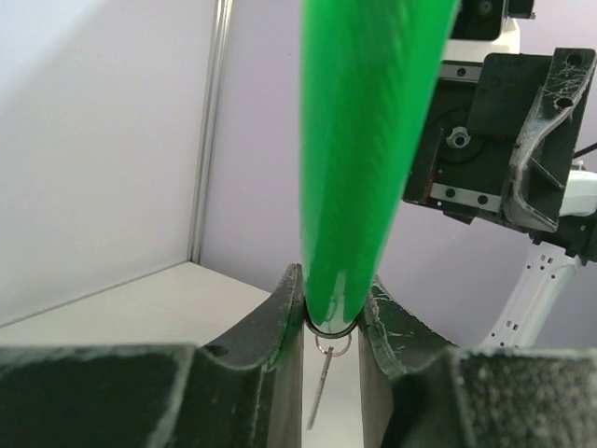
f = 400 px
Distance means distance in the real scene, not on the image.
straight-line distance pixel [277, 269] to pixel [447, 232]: 43.8 centimeters
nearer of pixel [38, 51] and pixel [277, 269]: Pixel [38, 51]
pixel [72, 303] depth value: 82.4 centimeters
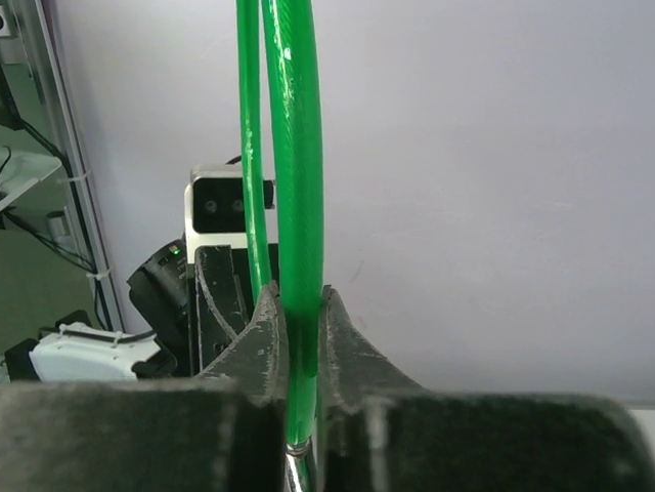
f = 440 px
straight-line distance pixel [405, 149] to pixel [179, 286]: 39.4 centimeters
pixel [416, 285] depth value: 71.2 centimeters
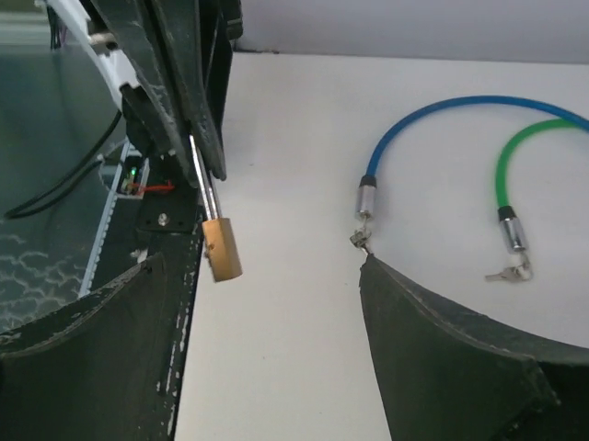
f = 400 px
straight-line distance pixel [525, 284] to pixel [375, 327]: 41.9 centimeters
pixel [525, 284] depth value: 47.4 centimeters
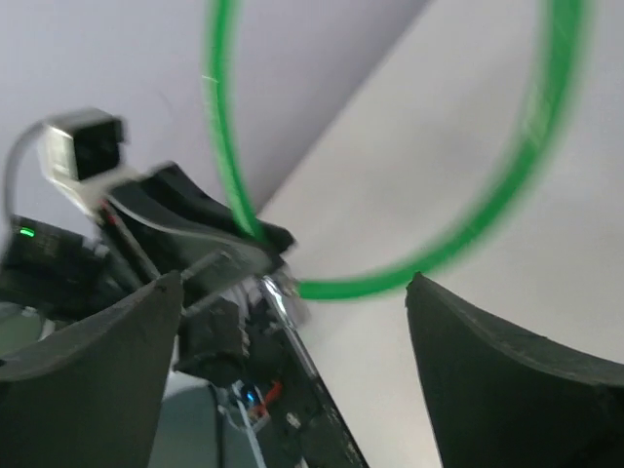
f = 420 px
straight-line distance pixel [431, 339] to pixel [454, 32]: 55.9 centimeters
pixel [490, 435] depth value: 8.7 centimeters
